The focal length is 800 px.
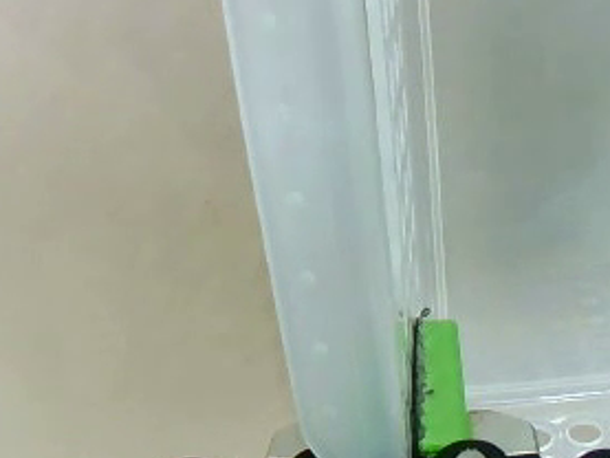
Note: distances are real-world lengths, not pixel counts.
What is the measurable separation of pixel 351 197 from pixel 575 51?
103 millimetres

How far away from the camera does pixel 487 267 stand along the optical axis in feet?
0.645

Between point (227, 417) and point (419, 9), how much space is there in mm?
131

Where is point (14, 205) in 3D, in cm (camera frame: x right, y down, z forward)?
(-7.9, -0.5, 20.9)

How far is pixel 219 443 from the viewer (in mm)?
240

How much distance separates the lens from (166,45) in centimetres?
17.8

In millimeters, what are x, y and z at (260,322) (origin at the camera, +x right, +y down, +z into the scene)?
(-12, 25, 213)

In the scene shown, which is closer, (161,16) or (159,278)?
(161,16)

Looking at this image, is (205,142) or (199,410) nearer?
(205,142)

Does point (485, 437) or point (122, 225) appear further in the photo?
point (122, 225)

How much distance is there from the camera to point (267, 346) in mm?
217

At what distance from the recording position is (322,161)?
0.084m

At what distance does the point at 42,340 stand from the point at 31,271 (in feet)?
0.081

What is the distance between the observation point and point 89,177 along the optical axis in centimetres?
20.0

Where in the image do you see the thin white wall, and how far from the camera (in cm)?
[338,144], 8.4 cm

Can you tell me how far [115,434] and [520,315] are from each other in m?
0.132

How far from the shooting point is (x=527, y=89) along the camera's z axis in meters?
0.174

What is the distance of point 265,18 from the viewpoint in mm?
77
